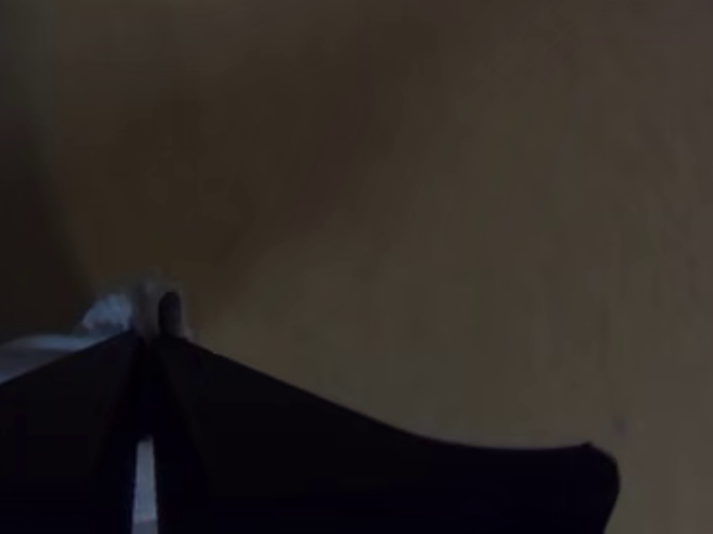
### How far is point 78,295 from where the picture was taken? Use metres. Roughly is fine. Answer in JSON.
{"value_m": 0.18}

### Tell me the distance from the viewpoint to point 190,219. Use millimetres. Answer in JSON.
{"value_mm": 192}

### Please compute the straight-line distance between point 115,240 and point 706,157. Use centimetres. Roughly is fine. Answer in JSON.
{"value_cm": 23}

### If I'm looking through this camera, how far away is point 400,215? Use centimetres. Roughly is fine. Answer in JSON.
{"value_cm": 21}

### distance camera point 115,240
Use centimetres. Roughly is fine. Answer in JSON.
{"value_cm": 19}

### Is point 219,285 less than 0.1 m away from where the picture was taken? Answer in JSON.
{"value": false}

